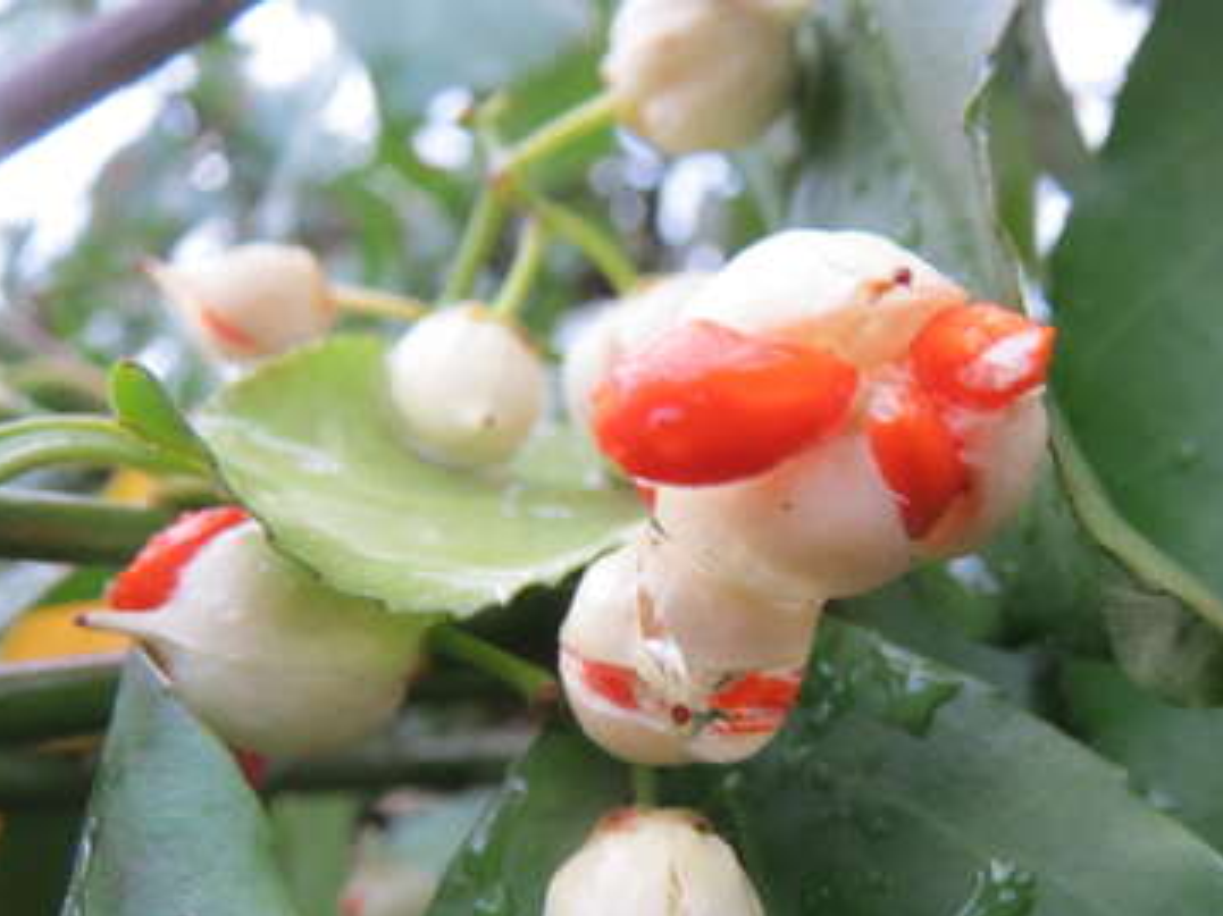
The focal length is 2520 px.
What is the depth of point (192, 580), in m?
0.08
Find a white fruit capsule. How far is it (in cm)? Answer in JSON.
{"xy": [274, 648], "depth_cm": 7.8}
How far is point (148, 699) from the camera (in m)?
0.08
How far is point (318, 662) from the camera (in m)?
0.08
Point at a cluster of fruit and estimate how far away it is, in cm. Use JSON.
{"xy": [781, 478], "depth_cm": 6.7}
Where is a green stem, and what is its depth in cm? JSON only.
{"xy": [492, 662], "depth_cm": 8.3}
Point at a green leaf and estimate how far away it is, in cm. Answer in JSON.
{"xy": [400, 495], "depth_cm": 8.6}
